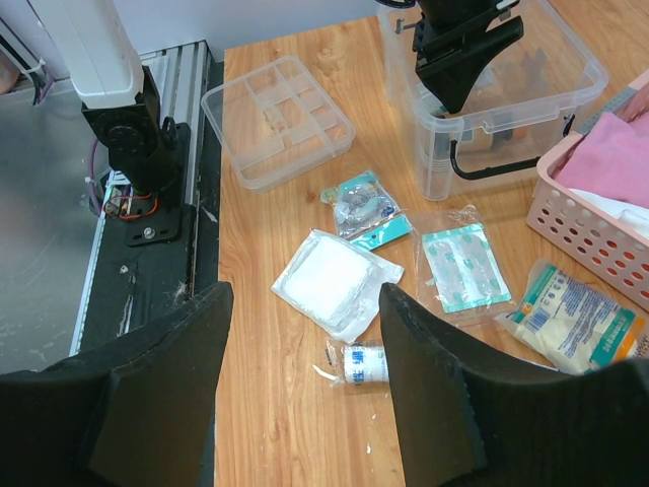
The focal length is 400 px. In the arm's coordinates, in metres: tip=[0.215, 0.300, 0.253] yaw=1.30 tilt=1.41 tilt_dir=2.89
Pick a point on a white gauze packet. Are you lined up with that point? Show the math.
White gauze packet: at (332, 279)
Where the gripper would land, going straight down: (349, 401)
Offset right in the image ≈ -0.012 m
Offset up in the image ≈ 0.115 m
Image right, in the arm's axes = (cos(yaw), sin(yaw)) = (cos(1.30), sin(1.30)) = (0.267, 0.964)
Image up, in the arm's axes = (-sin(yaw), cos(yaw)) = (-0.964, 0.267)
Move = offset right × image right + offset up × image up = -0.012 × (0.267, 0.964) + 0.115 × (-0.964, 0.267) = (-0.114, 0.019) m
Goal = tip + move = (0.215, 0.300) + (-0.114, 0.019) = (0.101, 0.319) m
Distance to move = √((-0.114)² + 0.019²) = 0.116 m
Lined up (within 0.02 m)? 0.116 ≥ 0.02, so no
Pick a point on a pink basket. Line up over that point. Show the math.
Pink basket: at (609, 248)
Where the gripper would land, going straight down: (349, 401)
Offset right in the image ≈ 0.230 m
Offset up in the image ≈ 0.106 m
Image right, in the arm's axes = (cos(yaw), sin(yaw)) = (cos(1.30), sin(1.30)) = (0.267, 0.964)
Image up, in the arm's axes = (-sin(yaw), cos(yaw)) = (-0.964, 0.267)
Move = offset right × image right + offset up × image up = 0.230 × (0.267, 0.964) + 0.106 × (-0.964, 0.267) = (-0.041, 0.250) m
Goal = tip + move = (0.215, 0.300) + (-0.041, 0.250) = (0.174, 0.550) m
Distance to move = √((-0.041)² + 0.250²) = 0.253 m
Lined up already (within 0.02 m)? 0.253 ≥ 0.02, so no
